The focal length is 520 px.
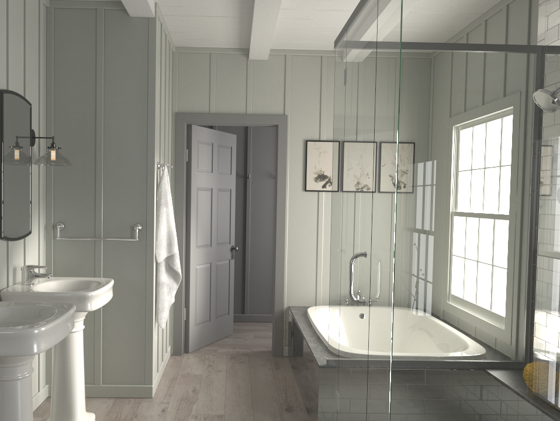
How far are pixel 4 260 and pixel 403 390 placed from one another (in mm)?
2290

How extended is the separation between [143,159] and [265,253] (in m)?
2.70

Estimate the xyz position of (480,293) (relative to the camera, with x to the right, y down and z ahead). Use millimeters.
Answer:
(712, 297, 1892)

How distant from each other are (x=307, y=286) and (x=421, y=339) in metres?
2.90

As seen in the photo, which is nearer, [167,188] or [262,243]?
[167,188]

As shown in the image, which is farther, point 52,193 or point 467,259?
point 52,193

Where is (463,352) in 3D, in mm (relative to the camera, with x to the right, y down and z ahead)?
(656, 507, 1890)

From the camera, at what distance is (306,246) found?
4.74 m

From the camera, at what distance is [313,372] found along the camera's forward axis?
328cm

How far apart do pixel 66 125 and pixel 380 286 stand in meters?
2.57

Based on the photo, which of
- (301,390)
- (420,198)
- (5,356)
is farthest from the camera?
(301,390)

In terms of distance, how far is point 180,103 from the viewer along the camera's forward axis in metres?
4.61

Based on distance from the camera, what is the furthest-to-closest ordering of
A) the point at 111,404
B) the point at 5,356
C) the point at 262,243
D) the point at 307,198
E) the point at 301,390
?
the point at 262,243 → the point at 307,198 → the point at 301,390 → the point at 111,404 → the point at 5,356

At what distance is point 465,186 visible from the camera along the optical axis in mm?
1877

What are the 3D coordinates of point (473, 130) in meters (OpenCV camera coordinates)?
(0.68, -0.28, 1.87)

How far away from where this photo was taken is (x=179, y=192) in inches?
181

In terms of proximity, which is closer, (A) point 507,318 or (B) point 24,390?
(A) point 507,318

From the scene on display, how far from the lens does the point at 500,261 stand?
1.90 m

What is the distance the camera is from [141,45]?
11.7 ft

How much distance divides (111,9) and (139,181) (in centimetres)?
121

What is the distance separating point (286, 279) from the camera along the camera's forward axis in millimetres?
4725

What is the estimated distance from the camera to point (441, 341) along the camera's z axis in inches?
74.1

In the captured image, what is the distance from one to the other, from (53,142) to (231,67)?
6.27 ft
